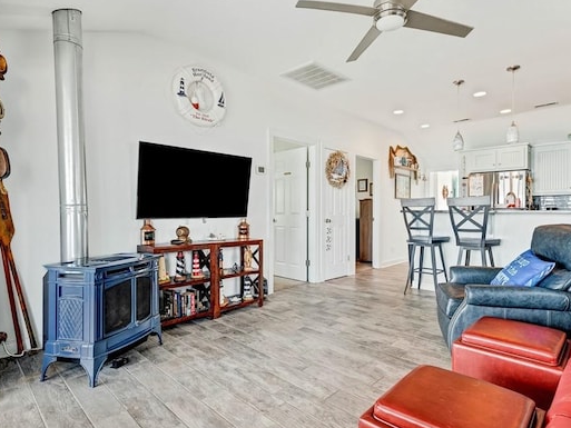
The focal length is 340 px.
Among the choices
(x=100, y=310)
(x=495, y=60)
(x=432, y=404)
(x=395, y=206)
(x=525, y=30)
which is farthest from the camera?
(x=395, y=206)

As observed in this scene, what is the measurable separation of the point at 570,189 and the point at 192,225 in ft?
19.8

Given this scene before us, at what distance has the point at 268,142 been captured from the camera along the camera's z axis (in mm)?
4482

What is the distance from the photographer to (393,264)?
683 centimetres

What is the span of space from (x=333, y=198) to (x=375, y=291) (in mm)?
1658

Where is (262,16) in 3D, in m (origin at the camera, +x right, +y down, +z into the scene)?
(-0.19, -1.71, 2.92)

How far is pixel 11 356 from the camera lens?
8.77 feet

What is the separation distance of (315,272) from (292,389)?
10.2 ft

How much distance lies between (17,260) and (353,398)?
2.67 m

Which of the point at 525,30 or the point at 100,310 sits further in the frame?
the point at 525,30

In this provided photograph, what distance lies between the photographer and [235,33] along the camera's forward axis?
3.26 meters

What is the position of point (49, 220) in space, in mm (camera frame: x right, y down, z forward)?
(-1898, 54, 2864)

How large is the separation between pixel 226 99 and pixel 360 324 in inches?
115

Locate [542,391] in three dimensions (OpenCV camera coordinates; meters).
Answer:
(1.17, 0.81, 1.47)

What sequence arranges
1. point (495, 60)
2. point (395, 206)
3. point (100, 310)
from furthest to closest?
point (395, 206) > point (495, 60) > point (100, 310)

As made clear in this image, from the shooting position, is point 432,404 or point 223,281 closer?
point 432,404

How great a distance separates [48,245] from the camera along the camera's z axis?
2.86 m

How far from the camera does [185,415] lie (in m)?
1.89

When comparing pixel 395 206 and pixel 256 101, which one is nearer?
pixel 256 101

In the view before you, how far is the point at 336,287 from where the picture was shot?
192 inches

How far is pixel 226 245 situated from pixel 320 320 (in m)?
1.25

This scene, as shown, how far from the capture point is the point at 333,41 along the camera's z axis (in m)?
3.35

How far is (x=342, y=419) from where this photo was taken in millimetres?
1800
